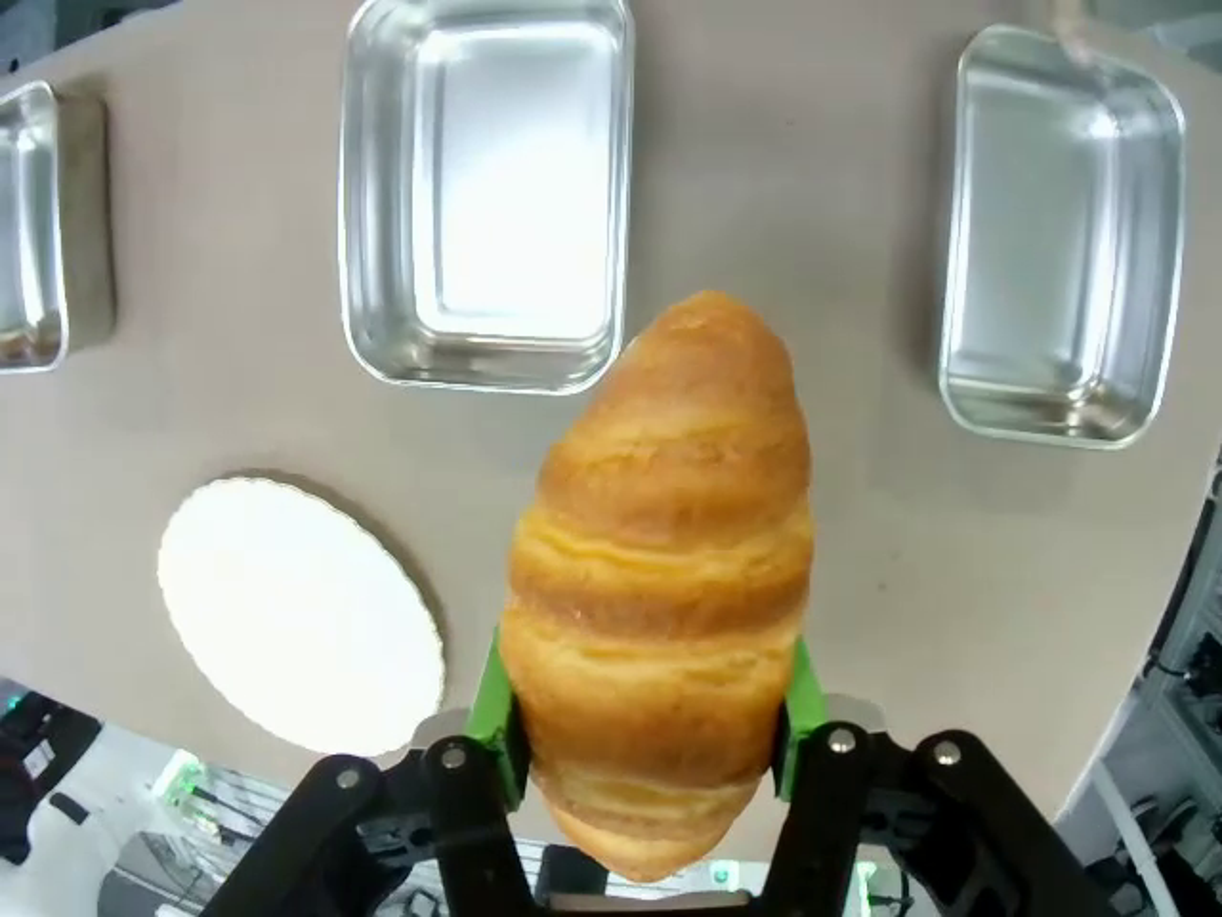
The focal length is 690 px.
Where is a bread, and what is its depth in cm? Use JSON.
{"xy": [663, 539], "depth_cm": 10.1}
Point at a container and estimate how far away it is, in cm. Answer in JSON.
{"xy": [485, 134], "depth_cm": 30.4}
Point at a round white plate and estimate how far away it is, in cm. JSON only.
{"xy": [298, 616], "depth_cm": 42.1}
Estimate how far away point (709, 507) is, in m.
0.101
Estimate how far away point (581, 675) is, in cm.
10.5
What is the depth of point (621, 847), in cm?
12.0
